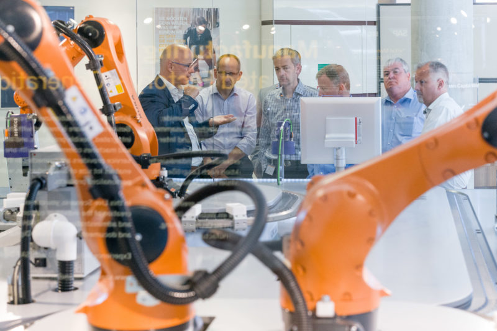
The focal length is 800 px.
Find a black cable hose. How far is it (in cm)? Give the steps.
Position in the image: (28, 239)
Opposite edges: (22, 303), (33, 179)
Span in pixels = sqrt((33 - 22)^2 + (303 - 179)^2) = 124 px
Physical span: about 41.2 cm
Depth = focal length * physical span / span in pixels = 800 * 41.2 / 124 = 265.8 cm
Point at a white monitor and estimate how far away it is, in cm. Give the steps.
Position in the image: (340, 123)
Opposite edges: (300, 133), (381, 125)
Span in pixels = sqrt((381 - 300)^2 + (133 - 125)^2) = 81 px
Physical span: about 39.3 cm
Depth = focal length * physical span / span in pixels = 800 * 39.3 / 81 = 388.1 cm
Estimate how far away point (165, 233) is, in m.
2.256
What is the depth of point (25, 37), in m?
2.170
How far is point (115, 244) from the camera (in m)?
2.238
